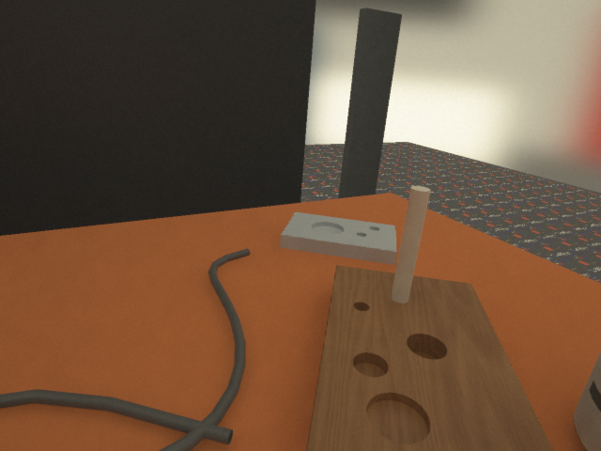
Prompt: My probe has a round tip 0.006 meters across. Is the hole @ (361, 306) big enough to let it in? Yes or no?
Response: yes

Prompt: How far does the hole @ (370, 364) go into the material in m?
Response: 0.006

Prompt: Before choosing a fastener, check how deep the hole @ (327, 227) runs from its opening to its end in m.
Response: 0.004

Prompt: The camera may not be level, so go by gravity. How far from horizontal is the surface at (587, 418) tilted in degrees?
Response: 90

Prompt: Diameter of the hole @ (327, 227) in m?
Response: 0.030

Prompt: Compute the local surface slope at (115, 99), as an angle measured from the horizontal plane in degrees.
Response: 90

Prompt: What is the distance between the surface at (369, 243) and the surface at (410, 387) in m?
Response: 0.168

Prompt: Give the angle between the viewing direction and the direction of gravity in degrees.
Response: 68

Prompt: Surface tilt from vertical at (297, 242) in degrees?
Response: 0

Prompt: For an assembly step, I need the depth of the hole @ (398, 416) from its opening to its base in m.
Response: 0.004

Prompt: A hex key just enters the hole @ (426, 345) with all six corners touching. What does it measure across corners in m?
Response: 0.020

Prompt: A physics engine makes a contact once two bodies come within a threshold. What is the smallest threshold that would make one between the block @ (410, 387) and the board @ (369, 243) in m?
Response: 0.054

